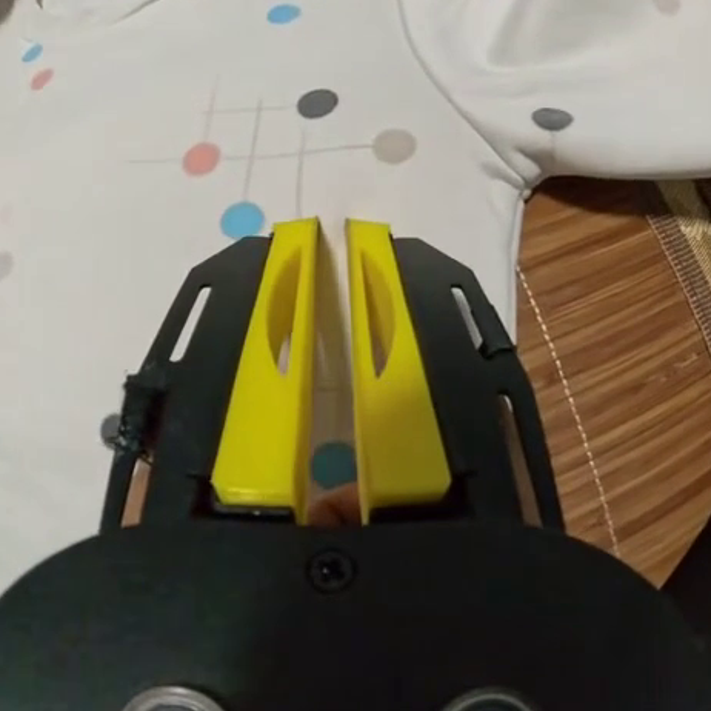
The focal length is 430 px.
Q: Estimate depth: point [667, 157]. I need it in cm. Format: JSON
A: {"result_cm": 13.4}
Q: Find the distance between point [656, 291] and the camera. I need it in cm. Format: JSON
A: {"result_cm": 17.1}
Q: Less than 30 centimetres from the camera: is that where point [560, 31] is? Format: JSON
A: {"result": true}
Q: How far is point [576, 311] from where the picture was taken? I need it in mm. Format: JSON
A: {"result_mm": 174}
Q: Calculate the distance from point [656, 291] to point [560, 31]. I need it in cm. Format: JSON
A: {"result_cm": 14.0}
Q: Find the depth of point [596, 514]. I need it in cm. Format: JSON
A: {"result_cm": 16.4}
